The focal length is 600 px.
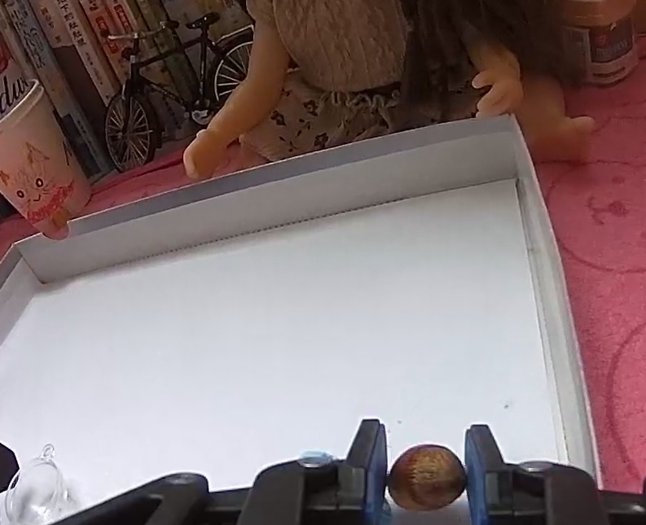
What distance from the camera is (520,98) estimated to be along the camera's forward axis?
253 mm

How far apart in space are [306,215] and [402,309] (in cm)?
8.7

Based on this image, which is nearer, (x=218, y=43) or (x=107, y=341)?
(x=107, y=341)

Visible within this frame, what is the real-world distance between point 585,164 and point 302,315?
149 millimetres

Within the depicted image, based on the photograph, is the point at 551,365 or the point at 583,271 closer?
the point at 551,365

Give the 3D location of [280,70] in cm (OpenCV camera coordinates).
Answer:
(-2.6, -11.0, 33.7)

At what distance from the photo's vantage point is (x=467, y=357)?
7.92 inches

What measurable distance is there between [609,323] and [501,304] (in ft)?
0.132

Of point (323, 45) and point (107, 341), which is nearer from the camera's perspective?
point (107, 341)

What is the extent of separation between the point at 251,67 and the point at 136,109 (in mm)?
136

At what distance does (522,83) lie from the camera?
268 millimetres

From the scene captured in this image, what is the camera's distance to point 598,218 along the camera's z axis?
23.5 cm

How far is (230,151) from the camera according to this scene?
322 millimetres

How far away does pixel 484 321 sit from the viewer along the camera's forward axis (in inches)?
8.28

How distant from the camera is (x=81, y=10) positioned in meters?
0.416

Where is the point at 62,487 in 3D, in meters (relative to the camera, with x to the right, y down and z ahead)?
(-0.109, 0.088, 0.219)

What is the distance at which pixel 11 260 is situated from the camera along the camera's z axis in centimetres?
34.2

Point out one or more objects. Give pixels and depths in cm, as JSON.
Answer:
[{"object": "small brown nut", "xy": [426, 476], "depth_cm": 12.8}]
